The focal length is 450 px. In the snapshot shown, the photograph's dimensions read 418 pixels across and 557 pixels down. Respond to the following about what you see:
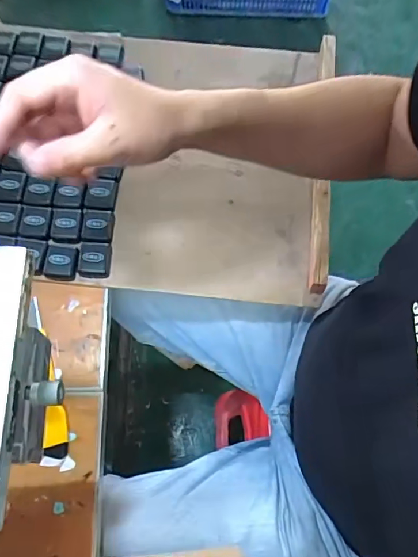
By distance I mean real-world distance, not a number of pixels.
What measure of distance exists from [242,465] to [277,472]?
51 mm

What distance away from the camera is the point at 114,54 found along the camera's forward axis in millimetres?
692

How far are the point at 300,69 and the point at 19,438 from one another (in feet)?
2.040

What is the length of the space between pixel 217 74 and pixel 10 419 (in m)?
0.598

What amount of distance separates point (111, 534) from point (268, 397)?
0.276m

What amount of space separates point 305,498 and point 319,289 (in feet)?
0.813

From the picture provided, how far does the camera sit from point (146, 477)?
55.9cm

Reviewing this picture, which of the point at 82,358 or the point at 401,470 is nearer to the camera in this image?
the point at 401,470

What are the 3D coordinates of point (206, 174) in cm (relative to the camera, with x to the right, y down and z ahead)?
(-0.2, -13.5, 61.8)

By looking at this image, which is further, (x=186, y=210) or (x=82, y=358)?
(x=186, y=210)

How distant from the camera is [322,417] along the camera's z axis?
42.0 centimetres

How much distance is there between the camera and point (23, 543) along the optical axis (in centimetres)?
44.1

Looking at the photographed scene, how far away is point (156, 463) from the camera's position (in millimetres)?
1133

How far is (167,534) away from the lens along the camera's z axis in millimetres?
473

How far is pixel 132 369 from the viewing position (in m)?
1.159

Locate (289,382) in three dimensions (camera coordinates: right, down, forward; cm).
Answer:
(10.4, 13.4, 56.9)

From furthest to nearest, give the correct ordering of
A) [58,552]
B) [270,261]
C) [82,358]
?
[270,261] → [82,358] → [58,552]

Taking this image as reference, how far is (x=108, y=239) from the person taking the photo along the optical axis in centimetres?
57.3

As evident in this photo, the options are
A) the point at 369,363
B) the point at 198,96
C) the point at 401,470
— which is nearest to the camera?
the point at 401,470

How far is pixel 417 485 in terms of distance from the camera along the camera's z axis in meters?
0.251

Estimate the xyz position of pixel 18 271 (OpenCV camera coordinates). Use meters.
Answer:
(-0.136, -0.004, 0.332)

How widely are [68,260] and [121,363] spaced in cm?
61.1

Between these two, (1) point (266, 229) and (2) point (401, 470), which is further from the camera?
(1) point (266, 229)
